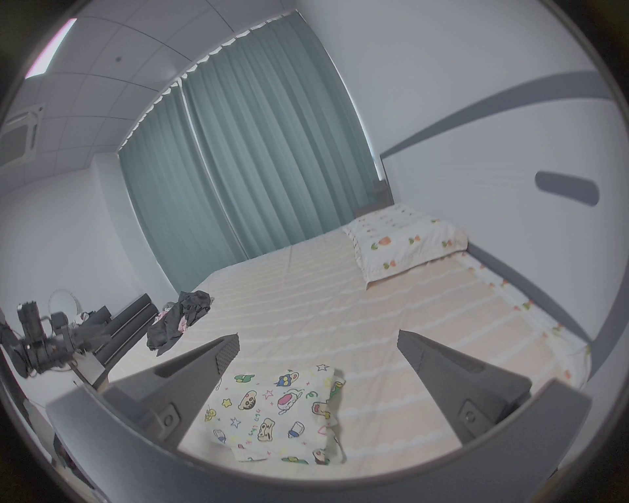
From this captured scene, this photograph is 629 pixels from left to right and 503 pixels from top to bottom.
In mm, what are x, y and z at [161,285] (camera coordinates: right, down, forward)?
(-2405, 520, 2094)

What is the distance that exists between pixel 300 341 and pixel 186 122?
2457mm

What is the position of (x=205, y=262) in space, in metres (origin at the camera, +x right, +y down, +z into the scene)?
(-1.449, 0.138, 2.034)

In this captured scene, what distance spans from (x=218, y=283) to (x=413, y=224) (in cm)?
142.6

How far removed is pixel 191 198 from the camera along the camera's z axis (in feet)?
5.638

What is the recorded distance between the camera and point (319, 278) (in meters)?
0.755

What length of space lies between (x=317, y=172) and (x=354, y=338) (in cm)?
152.3

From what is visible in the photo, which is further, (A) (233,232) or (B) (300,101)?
(A) (233,232)

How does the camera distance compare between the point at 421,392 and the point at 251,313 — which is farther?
the point at 251,313

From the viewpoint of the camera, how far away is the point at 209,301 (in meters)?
0.941

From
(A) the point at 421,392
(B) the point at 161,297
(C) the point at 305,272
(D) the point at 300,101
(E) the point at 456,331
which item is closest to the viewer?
(A) the point at 421,392

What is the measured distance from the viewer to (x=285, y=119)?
1.359 metres

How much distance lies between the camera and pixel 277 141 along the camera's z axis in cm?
145.0

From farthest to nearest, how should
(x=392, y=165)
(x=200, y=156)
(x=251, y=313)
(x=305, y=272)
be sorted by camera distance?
(x=200, y=156) > (x=392, y=165) > (x=305, y=272) > (x=251, y=313)

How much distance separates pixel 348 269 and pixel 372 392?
0.510m

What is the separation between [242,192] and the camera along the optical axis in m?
1.666

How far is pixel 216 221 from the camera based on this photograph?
1.800 meters

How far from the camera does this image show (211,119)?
136.5 cm

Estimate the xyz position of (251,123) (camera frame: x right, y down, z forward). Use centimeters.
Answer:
(-62.8, -128.2, 138.5)

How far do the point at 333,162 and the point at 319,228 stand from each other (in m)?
0.671

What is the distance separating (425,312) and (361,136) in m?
1.610

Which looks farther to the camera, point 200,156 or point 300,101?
point 200,156

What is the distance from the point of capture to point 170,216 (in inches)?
72.13
